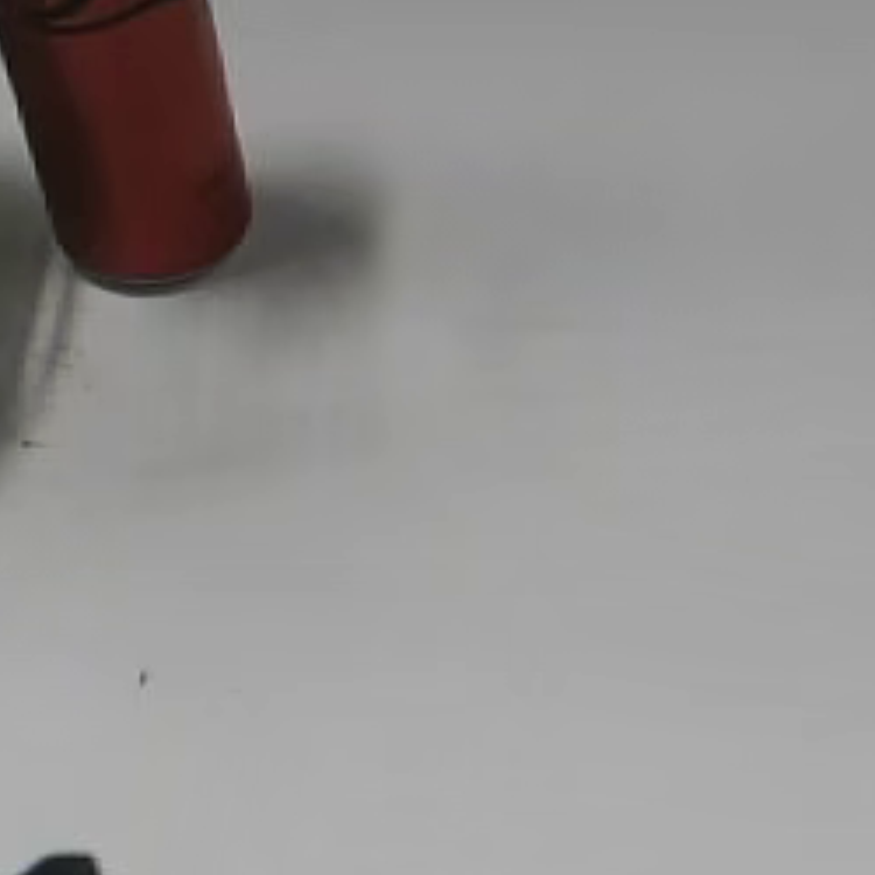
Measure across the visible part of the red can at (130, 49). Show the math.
Actual span ≈ 5.8 cm
Endpoints: (11, 85), (213, 25)
Span in pixels = √((213 - 11)² + (85 - 25)²) = 211 px
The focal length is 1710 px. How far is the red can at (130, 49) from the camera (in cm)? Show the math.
Distance from the camera = focal length · actual span / span in pixels = 1710 · 5.8 / 211 = 47.0 cm
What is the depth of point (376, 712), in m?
0.41
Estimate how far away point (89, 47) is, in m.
0.46
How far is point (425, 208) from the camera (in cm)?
54.7
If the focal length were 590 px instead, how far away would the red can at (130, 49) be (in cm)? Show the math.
Distance from the camera = focal length · actual span / span in pixels = 590 · 5.8 / 211 = 16.2 cm
